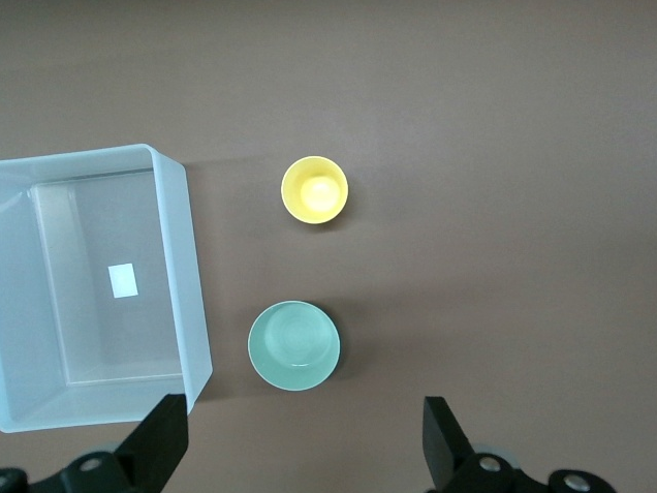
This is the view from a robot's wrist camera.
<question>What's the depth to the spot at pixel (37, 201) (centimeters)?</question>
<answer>56.1 cm.</answer>
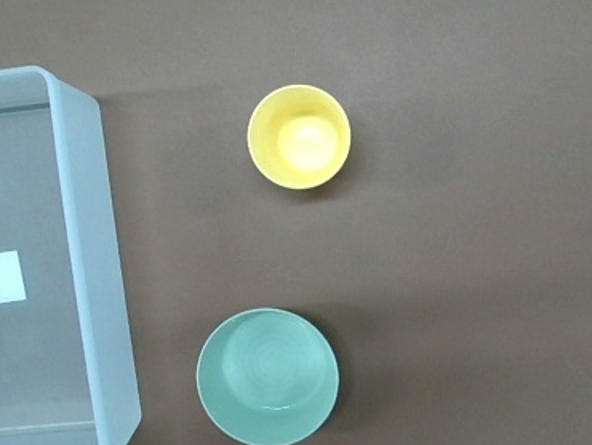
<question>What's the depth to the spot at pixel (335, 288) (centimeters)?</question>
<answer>55.0 cm.</answer>
